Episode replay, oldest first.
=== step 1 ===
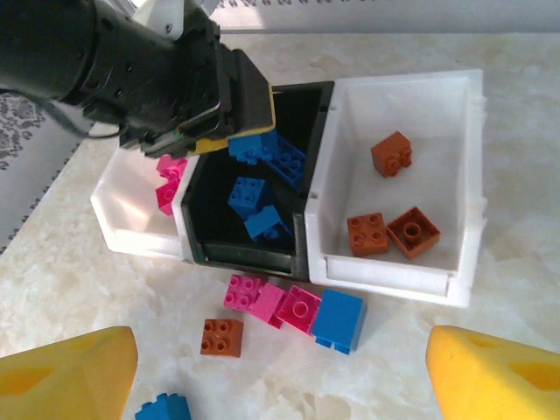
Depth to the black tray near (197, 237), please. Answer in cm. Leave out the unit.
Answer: 32.7
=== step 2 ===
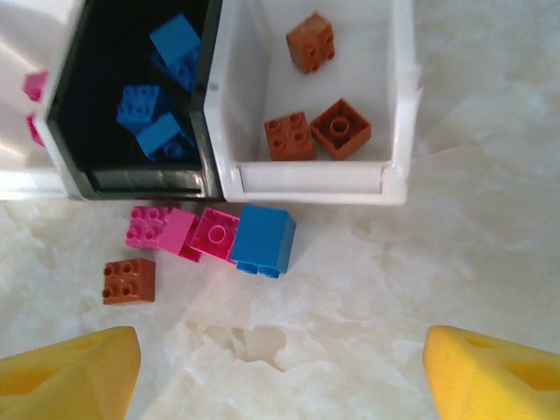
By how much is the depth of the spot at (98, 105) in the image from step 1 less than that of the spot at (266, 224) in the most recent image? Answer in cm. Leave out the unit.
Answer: 5.0
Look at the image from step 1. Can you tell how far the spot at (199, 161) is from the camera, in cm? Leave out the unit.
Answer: 33.2
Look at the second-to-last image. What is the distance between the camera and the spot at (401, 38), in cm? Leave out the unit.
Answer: 42.4
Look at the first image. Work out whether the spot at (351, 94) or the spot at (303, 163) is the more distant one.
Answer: spot at (303, 163)
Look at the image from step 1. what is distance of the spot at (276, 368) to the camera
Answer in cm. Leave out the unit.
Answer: 30.0
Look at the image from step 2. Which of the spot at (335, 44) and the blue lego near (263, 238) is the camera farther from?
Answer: spot at (335, 44)
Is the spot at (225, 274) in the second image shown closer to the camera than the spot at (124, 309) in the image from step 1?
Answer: Yes
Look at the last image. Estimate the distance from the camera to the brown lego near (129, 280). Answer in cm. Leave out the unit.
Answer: 25.3
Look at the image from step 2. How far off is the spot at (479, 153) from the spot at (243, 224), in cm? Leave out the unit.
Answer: 17.2
